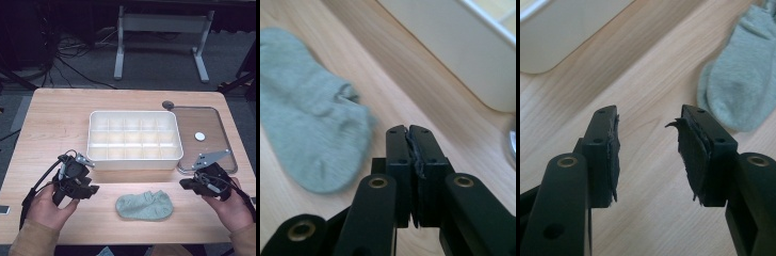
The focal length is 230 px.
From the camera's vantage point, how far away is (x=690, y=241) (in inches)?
7.17

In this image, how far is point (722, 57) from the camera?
7.47 inches

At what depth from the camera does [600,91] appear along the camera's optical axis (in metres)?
0.189

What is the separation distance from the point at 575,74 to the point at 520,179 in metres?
0.093

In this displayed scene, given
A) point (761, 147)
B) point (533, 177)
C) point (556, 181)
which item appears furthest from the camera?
point (761, 147)

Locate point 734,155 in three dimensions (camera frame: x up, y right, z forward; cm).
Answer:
(-0.9, 2.8, 7.7)

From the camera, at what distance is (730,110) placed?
0.605 feet

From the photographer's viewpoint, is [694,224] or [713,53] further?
[713,53]

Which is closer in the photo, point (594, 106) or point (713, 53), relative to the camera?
point (594, 106)

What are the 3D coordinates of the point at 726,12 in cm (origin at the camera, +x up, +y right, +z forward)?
(11.0, 7.4, 22.4)

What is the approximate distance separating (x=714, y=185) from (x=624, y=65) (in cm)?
14.4

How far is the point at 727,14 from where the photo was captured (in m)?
0.223

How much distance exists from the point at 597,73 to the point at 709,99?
93mm

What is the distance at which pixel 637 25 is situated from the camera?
0.205m

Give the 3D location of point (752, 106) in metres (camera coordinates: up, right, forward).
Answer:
(0.017, 0.082, 0.188)

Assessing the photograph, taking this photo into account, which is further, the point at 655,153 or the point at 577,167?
the point at 655,153

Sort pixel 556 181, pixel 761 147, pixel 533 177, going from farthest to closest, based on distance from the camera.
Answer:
pixel 761 147
pixel 533 177
pixel 556 181

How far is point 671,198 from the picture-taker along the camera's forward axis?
0.185 meters

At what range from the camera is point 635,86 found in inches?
7.67

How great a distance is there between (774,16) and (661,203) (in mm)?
198

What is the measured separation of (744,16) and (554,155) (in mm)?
208

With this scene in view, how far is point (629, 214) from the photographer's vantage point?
0.177 metres

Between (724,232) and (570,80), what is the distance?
0.573 ft
